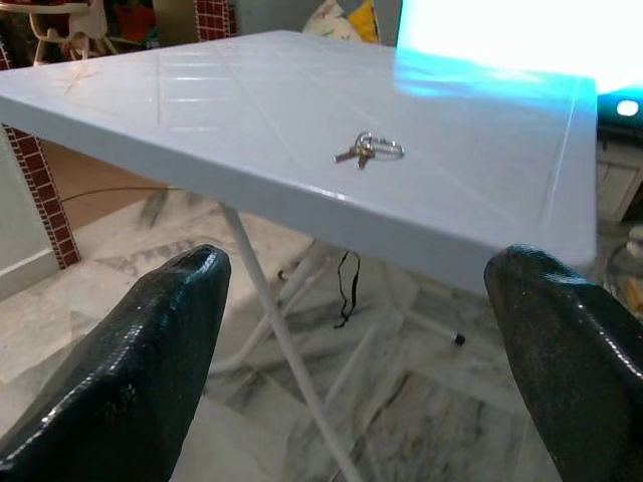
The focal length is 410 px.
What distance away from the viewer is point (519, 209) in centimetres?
30.2

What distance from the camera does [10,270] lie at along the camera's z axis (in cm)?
113.7

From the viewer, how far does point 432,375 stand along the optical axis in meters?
0.979

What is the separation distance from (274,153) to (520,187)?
0.216 m

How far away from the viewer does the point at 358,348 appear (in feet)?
3.360

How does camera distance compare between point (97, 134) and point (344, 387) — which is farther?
point (344, 387)

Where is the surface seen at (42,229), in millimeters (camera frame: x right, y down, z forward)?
(-820, -28, 1182)

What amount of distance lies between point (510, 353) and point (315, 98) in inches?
19.10

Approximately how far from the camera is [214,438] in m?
0.855

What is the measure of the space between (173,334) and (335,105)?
471mm

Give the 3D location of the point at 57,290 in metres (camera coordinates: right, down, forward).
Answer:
(-0.775, 0.154, 1.182)

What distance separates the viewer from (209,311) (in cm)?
9.0

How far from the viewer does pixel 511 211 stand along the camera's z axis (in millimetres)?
298

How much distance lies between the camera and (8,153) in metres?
1.054

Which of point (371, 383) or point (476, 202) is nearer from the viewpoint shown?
point (476, 202)

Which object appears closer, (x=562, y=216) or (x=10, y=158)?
(x=562, y=216)

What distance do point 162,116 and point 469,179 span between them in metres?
0.334

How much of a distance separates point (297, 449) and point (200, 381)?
0.863m

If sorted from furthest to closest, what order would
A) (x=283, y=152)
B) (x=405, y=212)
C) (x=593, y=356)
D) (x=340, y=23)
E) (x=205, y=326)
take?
(x=340, y=23)
(x=283, y=152)
(x=405, y=212)
(x=205, y=326)
(x=593, y=356)

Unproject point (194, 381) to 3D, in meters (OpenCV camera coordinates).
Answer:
(-0.025, 0.029, 0.081)

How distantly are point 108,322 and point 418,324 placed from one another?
1114 mm

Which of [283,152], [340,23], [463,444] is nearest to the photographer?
[283,152]

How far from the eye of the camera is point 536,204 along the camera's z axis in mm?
310
